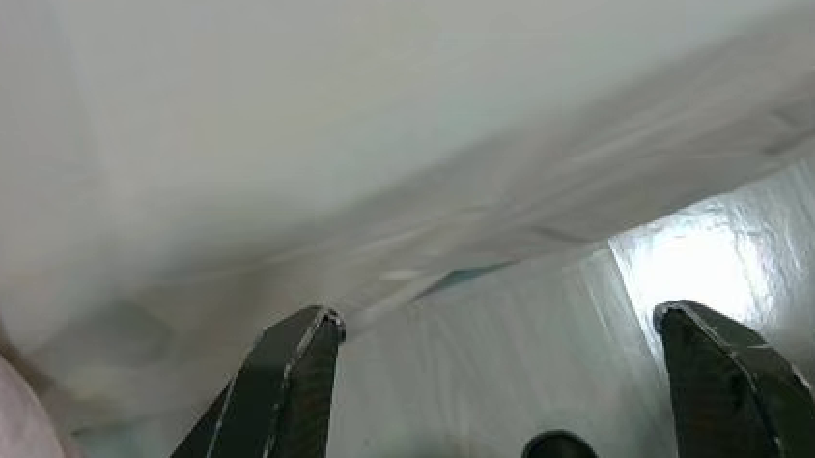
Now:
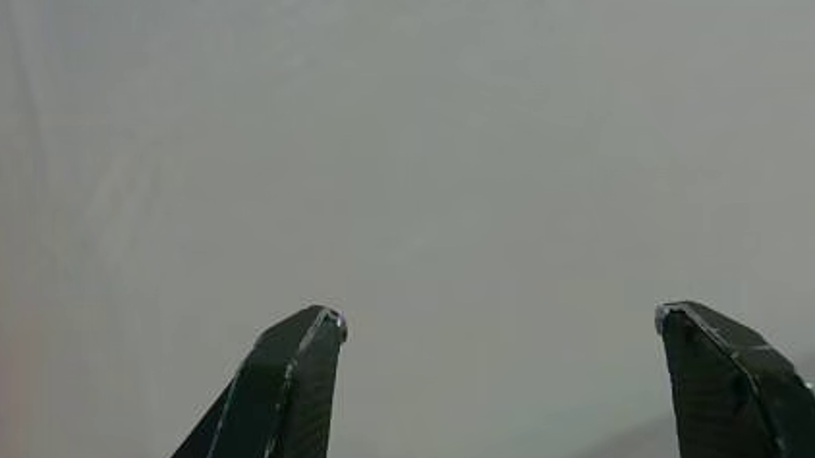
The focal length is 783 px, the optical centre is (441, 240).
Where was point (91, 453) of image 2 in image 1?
[16, 126]
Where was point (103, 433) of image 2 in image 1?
[26, 103]
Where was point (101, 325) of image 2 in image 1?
out of view
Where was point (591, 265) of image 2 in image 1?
out of view
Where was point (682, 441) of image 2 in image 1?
on the gripper
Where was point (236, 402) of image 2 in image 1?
on the gripper
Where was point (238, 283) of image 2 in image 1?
out of view
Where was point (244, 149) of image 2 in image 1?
out of view
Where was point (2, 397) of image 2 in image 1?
out of view
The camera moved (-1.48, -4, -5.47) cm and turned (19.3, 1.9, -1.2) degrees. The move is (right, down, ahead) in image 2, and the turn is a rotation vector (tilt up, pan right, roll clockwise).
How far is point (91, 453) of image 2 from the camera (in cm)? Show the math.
Same point in image 1: (16, 126)
Lens distortion: small
With the camera's turn undone = (16, 126) rotated by (-19.3, -1.9, 1.2) degrees = (-21, 383)
Disparity in x = -21 - 91 = -112 px
Pixels from centre = -21 - 441 = -462 px
Depth = (focal length × move right - pixels from centre × move ahead) / disparity = (783 × (-1.48) - (-462) × (-5.47)) / (-112) = (-1158.84 - 2527.14) / (-112) = -3685.98 / (-112) = 32.9 cm
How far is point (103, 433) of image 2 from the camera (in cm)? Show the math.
Same point in image 1: (26, 103)
Lens distortion: small
With the camera's turn undone = (26, 103) rotated by (-19.3, -1.9, 1.2) degrees = (-6, 360)
Disparity in x = -6 - 103 = -109 px
Pixels from centre = -6 - 441 = -447 px
Depth = (focal length × move right - pixels from centre × move ahead) / disparity = (783 × (-1.48) - (-447) × (-5.47)) / (-109) = (-1158.84 - 2445.09) / (-109) = -3603.93 / (-109) = 33.1 cm
